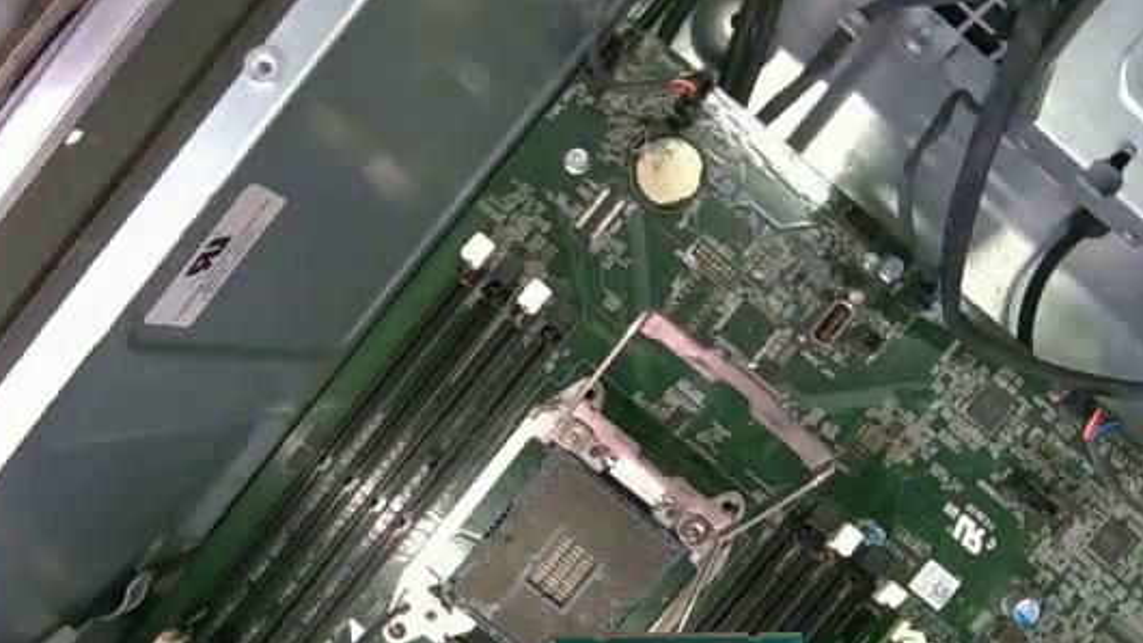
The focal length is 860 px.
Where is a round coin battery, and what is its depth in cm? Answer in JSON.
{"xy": [671, 169], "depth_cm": 25.4}
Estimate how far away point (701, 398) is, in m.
0.265
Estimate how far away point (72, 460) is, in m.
0.158
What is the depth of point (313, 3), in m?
0.110
